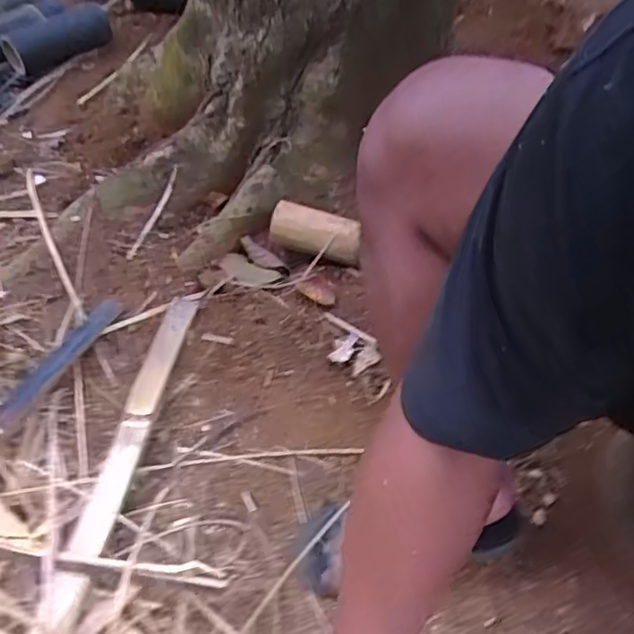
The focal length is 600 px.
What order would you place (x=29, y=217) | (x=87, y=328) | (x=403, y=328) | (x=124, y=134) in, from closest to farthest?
(x=403, y=328) < (x=87, y=328) < (x=29, y=217) < (x=124, y=134)

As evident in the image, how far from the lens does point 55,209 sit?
1121 mm

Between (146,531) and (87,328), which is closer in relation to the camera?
(146,531)

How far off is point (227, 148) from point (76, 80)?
2.073 feet

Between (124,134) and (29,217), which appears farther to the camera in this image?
(124,134)

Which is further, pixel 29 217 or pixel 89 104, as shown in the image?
pixel 89 104

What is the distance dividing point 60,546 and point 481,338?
59.0 centimetres

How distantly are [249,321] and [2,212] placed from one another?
56.5 cm

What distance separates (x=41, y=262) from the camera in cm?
96.9

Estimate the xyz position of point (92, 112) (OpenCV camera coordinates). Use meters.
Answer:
(-0.495, -0.452, 1.330)

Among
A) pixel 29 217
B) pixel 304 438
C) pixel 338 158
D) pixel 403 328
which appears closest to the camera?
pixel 403 328

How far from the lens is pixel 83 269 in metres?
0.973

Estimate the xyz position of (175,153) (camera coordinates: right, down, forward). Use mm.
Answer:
(-238, -274, 1011)

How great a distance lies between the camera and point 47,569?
0.655 meters

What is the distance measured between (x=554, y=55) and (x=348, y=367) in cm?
114.1

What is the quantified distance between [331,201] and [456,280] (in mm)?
727

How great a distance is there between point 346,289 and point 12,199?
0.676 metres

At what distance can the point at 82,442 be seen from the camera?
2.650 ft

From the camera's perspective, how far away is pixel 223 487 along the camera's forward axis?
75.3cm

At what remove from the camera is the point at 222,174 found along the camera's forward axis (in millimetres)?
1045

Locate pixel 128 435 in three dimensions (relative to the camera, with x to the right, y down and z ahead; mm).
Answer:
(-238, 150, 760)

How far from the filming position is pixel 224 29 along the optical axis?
0.999 m

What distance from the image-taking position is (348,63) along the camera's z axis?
0.890 metres
